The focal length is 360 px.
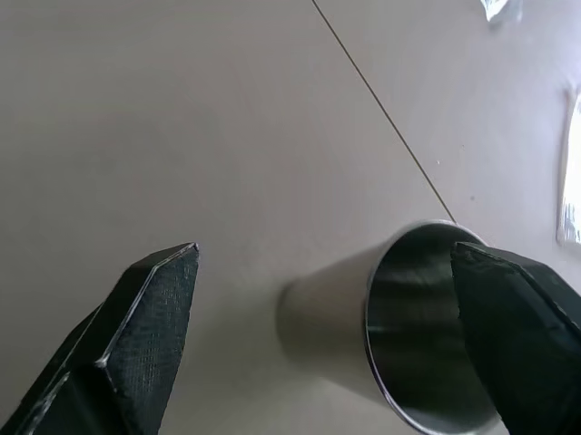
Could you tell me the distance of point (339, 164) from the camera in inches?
8.15

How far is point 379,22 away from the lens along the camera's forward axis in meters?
0.253

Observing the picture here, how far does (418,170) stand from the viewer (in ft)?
0.766

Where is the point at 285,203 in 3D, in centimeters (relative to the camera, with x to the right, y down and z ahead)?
(0.0, -0.7, 18.5)

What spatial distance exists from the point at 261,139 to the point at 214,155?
0.028 meters

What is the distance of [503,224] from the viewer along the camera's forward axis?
0.257m

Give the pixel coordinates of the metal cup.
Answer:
(326,318)

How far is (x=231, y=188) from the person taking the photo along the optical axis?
0.174 meters

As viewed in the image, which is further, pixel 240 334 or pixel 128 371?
pixel 240 334

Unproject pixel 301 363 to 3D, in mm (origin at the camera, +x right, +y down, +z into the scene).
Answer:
(7, 66, 162)

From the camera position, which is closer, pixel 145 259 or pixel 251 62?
pixel 145 259

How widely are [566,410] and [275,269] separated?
0.408 feet

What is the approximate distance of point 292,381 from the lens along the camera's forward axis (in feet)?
0.511

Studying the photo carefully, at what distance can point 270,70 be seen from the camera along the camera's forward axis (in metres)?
0.202

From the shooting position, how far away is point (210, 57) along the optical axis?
0.187 m

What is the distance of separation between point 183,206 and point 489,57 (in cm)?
29.3

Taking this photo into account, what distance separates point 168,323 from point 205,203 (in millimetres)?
94

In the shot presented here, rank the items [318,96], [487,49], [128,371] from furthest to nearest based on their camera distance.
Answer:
1. [487,49]
2. [318,96]
3. [128,371]
